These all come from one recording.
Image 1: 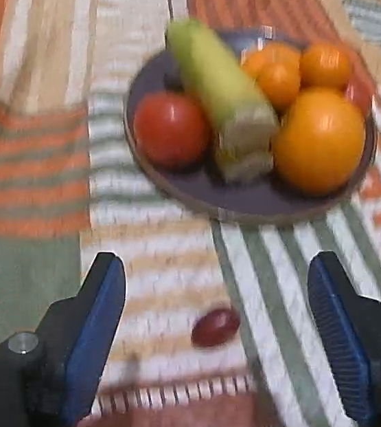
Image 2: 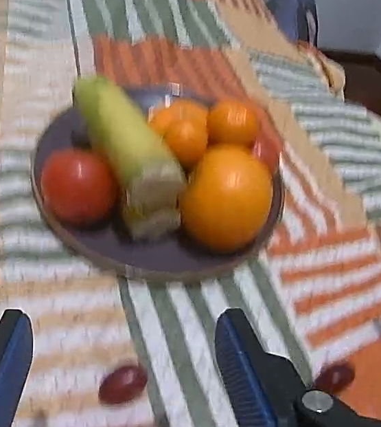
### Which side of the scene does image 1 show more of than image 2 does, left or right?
left

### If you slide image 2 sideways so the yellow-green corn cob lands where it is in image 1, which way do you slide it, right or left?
right

